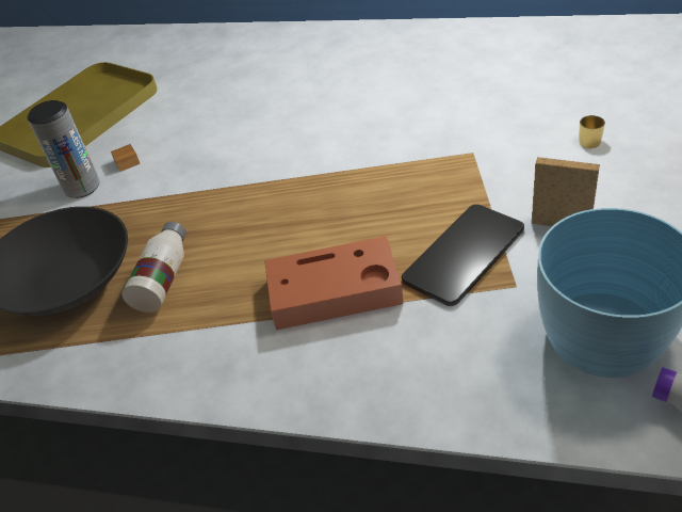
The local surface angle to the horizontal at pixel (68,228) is 46°.
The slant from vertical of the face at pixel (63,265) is 90°.
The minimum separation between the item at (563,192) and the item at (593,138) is 15 cm.
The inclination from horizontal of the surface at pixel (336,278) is 0°.
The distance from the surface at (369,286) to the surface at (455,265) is 11 cm.
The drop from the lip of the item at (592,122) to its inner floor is 3 cm.
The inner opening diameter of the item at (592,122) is 3 cm.
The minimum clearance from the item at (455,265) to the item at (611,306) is 8 cm.
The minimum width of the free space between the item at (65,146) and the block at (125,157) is 3 cm.
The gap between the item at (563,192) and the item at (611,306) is 8 cm.
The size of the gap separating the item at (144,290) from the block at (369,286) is 11 cm.
